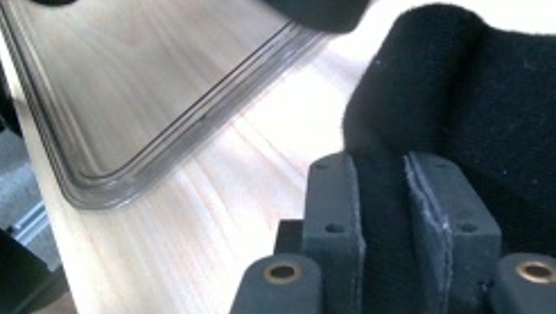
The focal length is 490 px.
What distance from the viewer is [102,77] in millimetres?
248

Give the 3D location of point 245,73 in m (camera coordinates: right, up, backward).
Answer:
(-0.013, 0.034, -0.201)

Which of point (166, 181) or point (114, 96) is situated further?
point (114, 96)

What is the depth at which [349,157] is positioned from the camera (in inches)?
3.93

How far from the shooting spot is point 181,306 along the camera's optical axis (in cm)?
15.6

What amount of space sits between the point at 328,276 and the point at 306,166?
9.2 cm

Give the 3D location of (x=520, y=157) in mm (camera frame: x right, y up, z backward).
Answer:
(43, 0, -82)

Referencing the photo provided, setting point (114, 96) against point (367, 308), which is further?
point (114, 96)

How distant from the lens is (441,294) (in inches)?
2.81

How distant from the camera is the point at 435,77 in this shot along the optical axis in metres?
0.093

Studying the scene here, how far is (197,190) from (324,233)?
0.112 metres

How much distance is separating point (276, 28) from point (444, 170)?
0.443ft

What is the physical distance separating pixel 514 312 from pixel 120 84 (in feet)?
0.697

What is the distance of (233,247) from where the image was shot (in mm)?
158

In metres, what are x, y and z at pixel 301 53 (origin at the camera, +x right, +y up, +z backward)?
(0.010, 0.040, -0.192)

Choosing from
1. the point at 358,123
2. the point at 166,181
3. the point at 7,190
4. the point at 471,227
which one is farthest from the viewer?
the point at 7,190

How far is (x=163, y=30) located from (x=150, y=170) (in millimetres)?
86

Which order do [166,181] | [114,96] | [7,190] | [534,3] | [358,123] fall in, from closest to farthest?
1. [358,123]
2. [534,3]
3. [166,181]
4. [114,96]
5. [7,190]

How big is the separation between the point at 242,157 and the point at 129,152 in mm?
55

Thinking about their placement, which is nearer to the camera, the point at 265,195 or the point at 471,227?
the point at 471,227

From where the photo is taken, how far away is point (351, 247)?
0.071 m

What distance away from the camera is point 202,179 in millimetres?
181

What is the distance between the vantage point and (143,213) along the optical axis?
186 mm
